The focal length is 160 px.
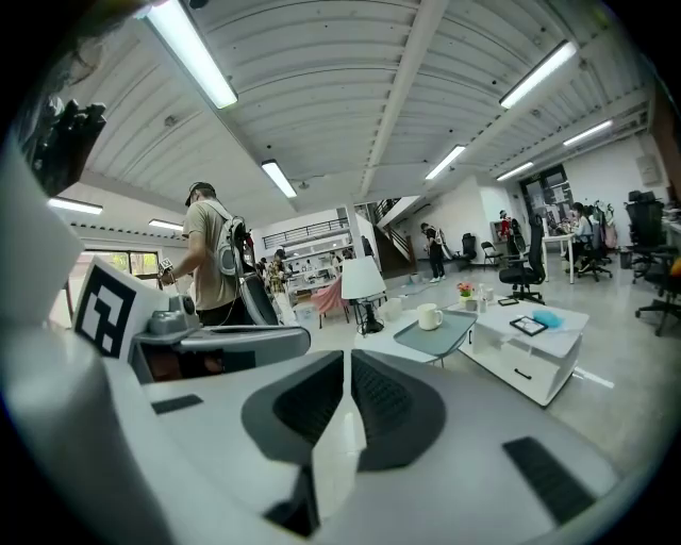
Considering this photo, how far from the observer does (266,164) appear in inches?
69.94

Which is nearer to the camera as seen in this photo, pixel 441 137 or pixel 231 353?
pixel 231 353

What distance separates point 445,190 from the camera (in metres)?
4.51

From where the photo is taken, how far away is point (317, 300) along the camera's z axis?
266.2 centimetres

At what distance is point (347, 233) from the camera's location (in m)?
4.13

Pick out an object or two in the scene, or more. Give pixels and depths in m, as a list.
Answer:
- tray [438, 336]: 0.527 m
- cup [430, 316]: 0.589 m

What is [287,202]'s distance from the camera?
3540mm

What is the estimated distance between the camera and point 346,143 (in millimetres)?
2150

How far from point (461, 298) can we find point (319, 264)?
3.17 metres

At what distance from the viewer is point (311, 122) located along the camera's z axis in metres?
1.61

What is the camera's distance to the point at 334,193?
12.935ft

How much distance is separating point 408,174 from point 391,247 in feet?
7.80

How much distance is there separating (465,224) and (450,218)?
61.0cm

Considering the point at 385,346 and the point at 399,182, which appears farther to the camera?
the point at 399,182

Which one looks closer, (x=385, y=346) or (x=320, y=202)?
(x=385, y=346)

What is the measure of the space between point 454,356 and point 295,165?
3393mm

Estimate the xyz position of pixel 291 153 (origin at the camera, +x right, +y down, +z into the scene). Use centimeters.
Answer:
(-84.4, -182.1, 211.4)

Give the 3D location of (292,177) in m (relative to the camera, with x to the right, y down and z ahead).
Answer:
(-1.020, -1.796, 2.754)
